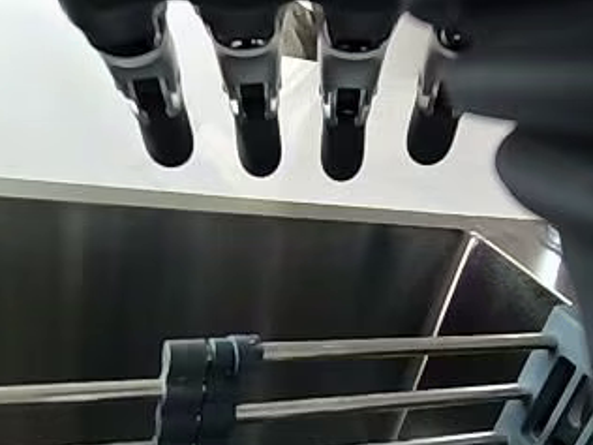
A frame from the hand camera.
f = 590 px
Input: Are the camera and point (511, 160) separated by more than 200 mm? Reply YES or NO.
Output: NO
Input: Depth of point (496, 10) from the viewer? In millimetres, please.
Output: 56 mm
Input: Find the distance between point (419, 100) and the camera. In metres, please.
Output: 0.172 m
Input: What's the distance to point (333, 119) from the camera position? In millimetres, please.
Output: 185 mm
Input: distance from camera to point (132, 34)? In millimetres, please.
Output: 134 mm
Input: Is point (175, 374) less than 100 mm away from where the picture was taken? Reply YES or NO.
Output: NO
